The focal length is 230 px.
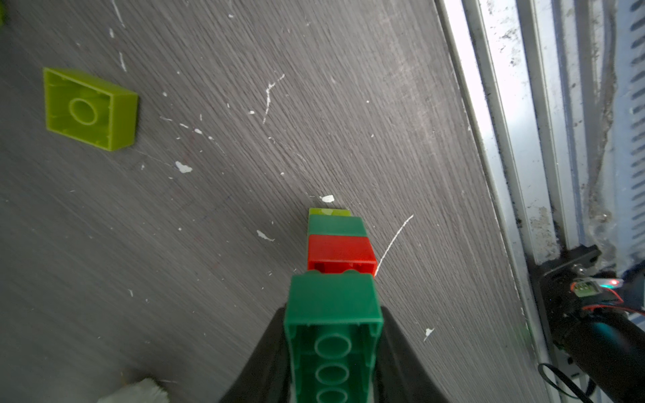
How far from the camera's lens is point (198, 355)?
23.4 cm

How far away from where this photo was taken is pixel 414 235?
0.643 ft

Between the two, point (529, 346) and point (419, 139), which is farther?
point (529, 346)

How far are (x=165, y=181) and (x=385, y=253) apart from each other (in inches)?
7.18

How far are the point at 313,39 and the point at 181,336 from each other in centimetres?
27.3

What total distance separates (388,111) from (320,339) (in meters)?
0.14

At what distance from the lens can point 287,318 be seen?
0.239 feet

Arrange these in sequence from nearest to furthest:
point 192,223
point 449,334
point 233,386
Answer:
point 233,386 → point 192,223 → point 449,334

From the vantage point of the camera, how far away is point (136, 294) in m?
0.20

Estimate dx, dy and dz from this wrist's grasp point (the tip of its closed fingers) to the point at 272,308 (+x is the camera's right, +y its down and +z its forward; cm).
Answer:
(-5.3, 5.1, 12.0)

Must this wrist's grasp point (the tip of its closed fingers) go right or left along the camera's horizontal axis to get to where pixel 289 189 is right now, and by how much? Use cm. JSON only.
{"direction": "left", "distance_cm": 3.0}

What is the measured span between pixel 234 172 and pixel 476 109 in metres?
0.18

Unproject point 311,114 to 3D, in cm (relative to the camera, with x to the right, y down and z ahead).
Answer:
(-1.1, -5.1, 15.3)

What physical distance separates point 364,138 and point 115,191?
18.5cm

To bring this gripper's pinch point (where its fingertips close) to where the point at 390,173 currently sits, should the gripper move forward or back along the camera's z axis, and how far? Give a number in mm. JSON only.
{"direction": "forward", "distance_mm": 78}

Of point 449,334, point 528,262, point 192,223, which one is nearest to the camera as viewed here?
point 192,223

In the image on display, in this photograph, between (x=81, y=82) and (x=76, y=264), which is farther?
(x=76, y=264)

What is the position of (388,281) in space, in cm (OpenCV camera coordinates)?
(5.7, 7.7, 21.3)

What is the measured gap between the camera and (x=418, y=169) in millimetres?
174

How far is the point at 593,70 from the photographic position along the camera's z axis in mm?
152

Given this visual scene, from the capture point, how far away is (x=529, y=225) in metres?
0.20

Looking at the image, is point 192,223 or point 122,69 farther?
point 192,223

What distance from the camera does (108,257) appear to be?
0.18 metres

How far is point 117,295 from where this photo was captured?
0.20 m

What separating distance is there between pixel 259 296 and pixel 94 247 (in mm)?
136

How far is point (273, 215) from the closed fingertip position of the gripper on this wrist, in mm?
100

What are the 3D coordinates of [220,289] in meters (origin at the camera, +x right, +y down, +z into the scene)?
(-0.097, 0.080, 0.203)
